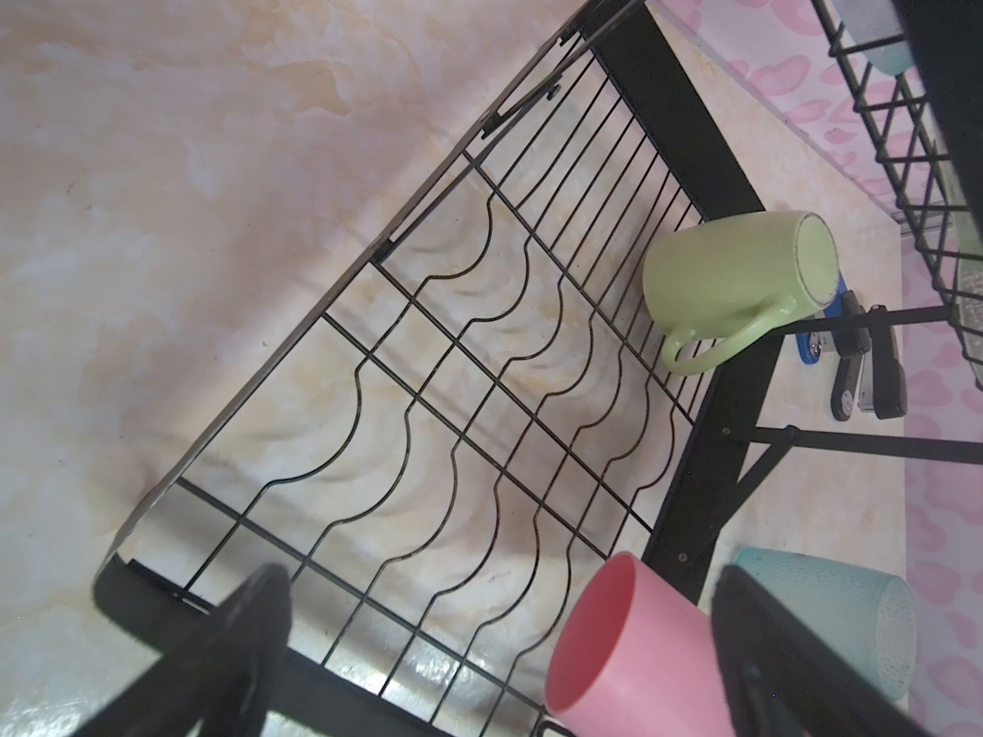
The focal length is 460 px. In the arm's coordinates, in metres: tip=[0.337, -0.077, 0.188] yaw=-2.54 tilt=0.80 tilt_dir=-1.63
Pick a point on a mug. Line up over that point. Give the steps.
Mug: pixel (740, 274)
Going straight down, the gripper lands at: (309, 474)
Offset right in the image ≈ 0.238 m
Offset up in the image ≈ 0.110 m
Image right, in the arm's axes = (cos(yaw), sin(yaw)) = (cos(-2.54), sin(-2.54)) = (-0.824, -0.566)
Image up, in the arm's axes = (-sin(yaw), cos(yaw)) = (0.566, -0.824)
Move = offset right × image right + offset up × image up = 0.238 × (-0.824, -0.566) + 0.110 × (0.566, -0.824) = (-0.134, -0.225) m
Target = tip + move = (0.337, -0.077) + (-0.134, -0.225) = (0.203, -0.302) m
Length of the move = √((-0.134)² + (-0.225)²) = 0.262 m
Already lined up (within 0.02 m)? 0.262 ≥ 0.02, so no
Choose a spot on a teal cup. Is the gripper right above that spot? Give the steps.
Teal cup: pixel (846, 623)
Going straight down, the gripper lands at: (309, 474)
Offset right in the image ≈ 0.356 m
Offset up in the image ≈ -0.116 m
Image right, in the arm's axes = (cos(yaw), sin(yaw)) = (cos(-2.54), sin(-2.54)) = (-0.824, -0.566)
Image up, in the arm's axes = (-sin(yaw), cos(yaw)) = (0.566, -0.824)
Move = offset right × image right + offset up × image up = 0.356 × (-0.824, -0.566) + (-0.116) × (0.566, -0.824) = (-0.359, -0.106) m
Target = tip + move = (0.337, -0.077) + (-0.359, -0.106) = (-0.022, -0.183) m
Length of the move = √((-0.359)² + (-0.106)²) = 0.374 m
Lined up (within 0.02 m)? 0.374 ≥ 0.02, so no
